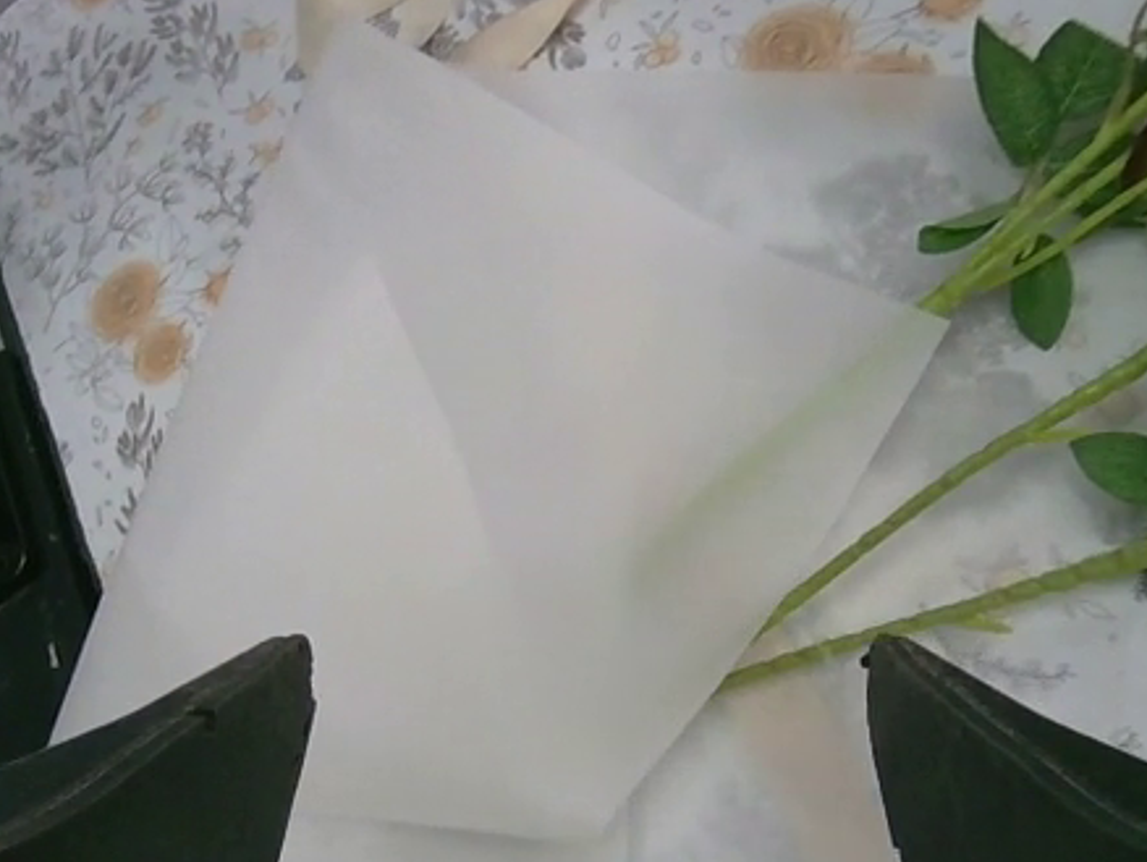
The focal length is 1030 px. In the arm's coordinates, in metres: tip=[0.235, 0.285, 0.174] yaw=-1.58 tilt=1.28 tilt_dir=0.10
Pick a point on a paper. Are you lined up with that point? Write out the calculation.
Paper: at (522, 436)
Where the gripper would land, going straight down: (791, 798)
Offset right in the image ≈ -0.073 m
Offset up in the image ≈ 0.113 m
Image right, in the arm's axes = (cos(yaw), sin(yaw)) = (cos(-1.58), sin(-1.58)) = (-0.009, -1.000)
Image up, in the arm's axes = (-sin(yaw), cos(yaw)) = (1.000, -0.009)
Move = offset right × image right + offset up × image up = -0.073 × (-0.009, -1.000) + 0.113 × (1.000, -0.009) = (0.114, 0.072) m
New position = tip + move = (0.235, 0.285) + (0.114, 0.072) = (0.349, 0.357) m
Distance to move = √(0.114² + 0.072²) = 0.135 m
Lined up (within 0.02 m)? 0.135 ≥ 0.02, so no
